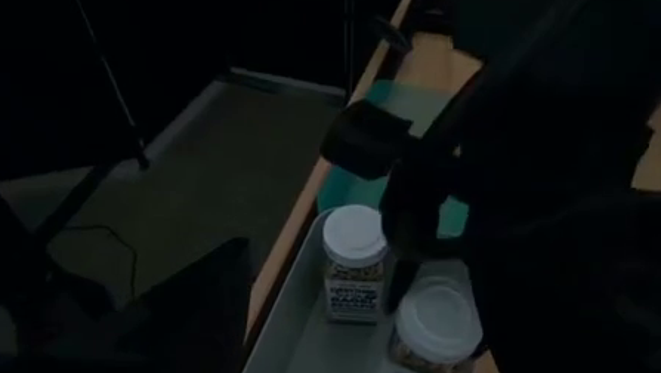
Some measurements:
Next: point (363, 347) or the jar at pixel (432, 342), which is closer to the camera? Answer: the jar at pixel (432, 342)
Relative to the camera, is point (241, 67) farther off than point (586, 33)? Answer yes or no. Answer: yes
Pick the nearer of point (166, 129) and point (567, 184). Answer: point (567, 184)
The jar at pixel (432, 342) is how far from point (567, 184)? Answer: 0.116 metres
Measure the straight-line distance from point (318, 98) to point (241, 67). Answer: 0.420 metres
Let me know the depth of point (318, 98). Answer: 1.926 metres
Quick one: depth of point (500, 48)? Answer: 0.134 metres
